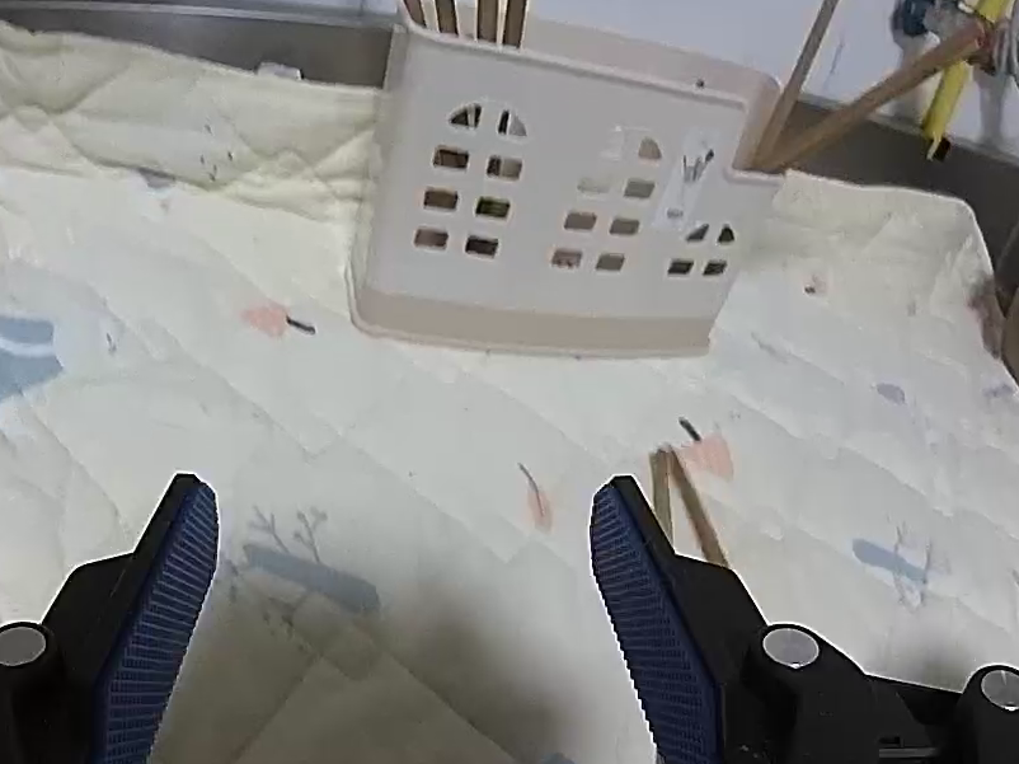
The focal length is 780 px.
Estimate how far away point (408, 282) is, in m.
0.34
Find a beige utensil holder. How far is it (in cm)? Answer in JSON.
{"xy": [562, 197], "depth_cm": 32.2}
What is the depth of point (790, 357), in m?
0.41
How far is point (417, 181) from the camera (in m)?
0.32
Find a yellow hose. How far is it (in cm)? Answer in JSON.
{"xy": [1000, 1], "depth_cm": 43.2}
